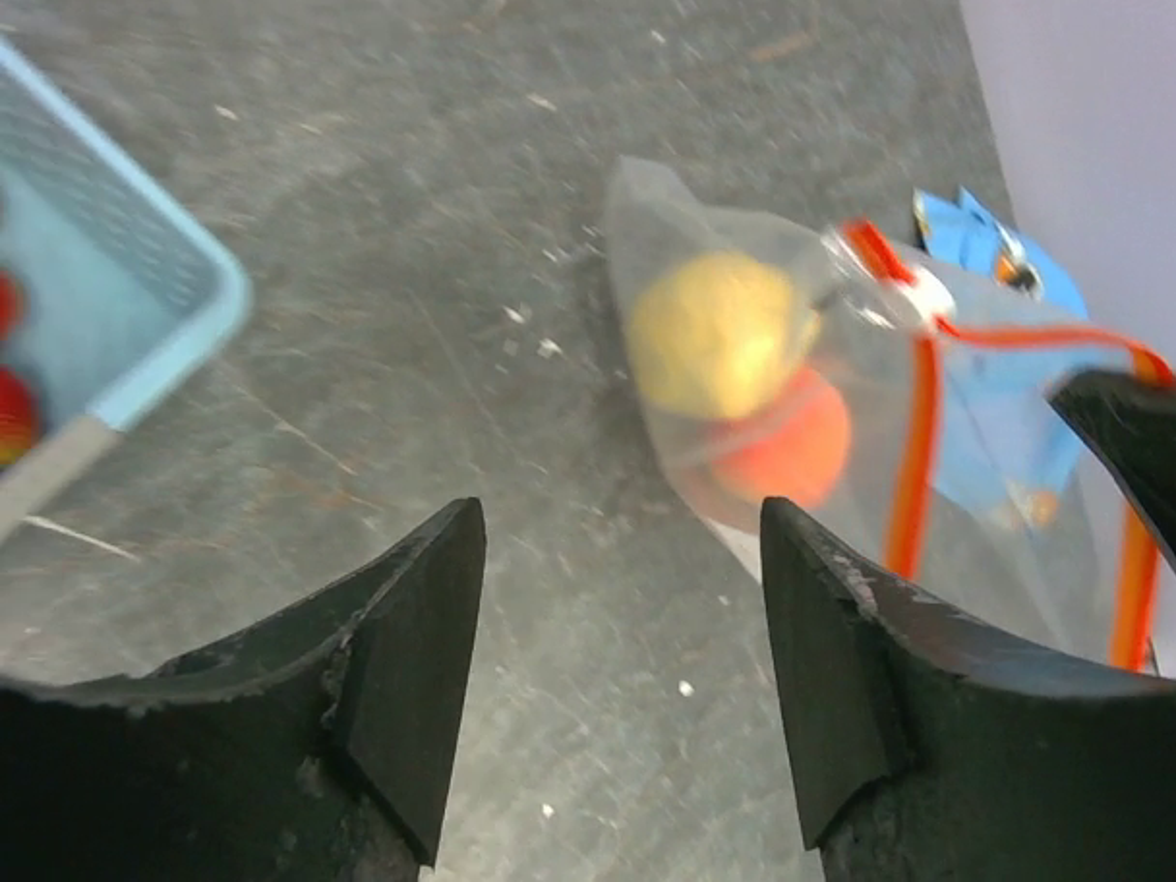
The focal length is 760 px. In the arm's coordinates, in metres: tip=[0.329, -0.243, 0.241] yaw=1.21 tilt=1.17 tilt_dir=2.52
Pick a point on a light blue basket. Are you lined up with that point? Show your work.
Light blue basket: pixel (136, 296)
Where the gripper would land if lowered vertically: (359, 555)
Error right in the image ~ -0.097 m
Error up in the image ~ 0.101 m
Image right, in the arm's axes = (cos(yaw), sin(yaw)) = (cos(1.21), sin(1.21)) = (0.353, 0.936)
Image up, in the arm's axes = (-sin(yaw), cos(yaw)) = (-0.936, 0.353)
Move = error right * image right + error up * image up = -0.097 * (0.353, 0.936) + 0.101 * (-0.936, 0.353) = (-0.129, -0.055) m
New position = tip + move = (0.329, -0.243) + (-0.129, -0.055) = (0.200, -0.298) m
Length of the move = sqrt((-0.129)**2 + (-0.055)**2) = 0.140 m
Lined up (within 0.02 m)? 0.140 >= 0.02, so no
